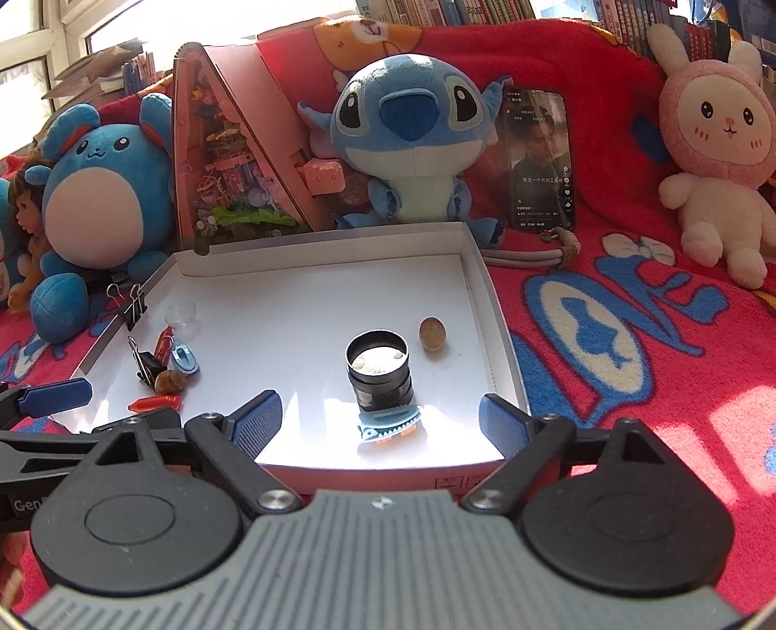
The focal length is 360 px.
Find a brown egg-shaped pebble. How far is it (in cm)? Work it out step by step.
Position in the image: (432, 334)
Edge pixels: (426, 318), (438, 349)
Size in pixels = √((438 - 426)² + (349 - 318)²) = 33 px
Real size ≈ 2.2 cm
Distance = focal length × real size / size in pixels = 360 × 2.2 / 33 = 24.0 cm
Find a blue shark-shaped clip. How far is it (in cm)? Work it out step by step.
Position in the image: (388, 424)
Edge pixels: (358, 429), (420, 418)
Size in pixels = √((420 - 358)² + (429 - 418)²) = 63 px
Real size ≈ 3.3 cm
Distance = focal length × real size / size in pixels = 360 × 3.3 / 63 = 18.9 cm
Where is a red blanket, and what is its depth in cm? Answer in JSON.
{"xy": [606, 387], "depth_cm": 18.8}
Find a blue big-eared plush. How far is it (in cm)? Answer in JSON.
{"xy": [412, 141], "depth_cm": 26.9}
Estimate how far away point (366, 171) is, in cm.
31.2
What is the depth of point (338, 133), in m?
0.296
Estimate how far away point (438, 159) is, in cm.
28.5
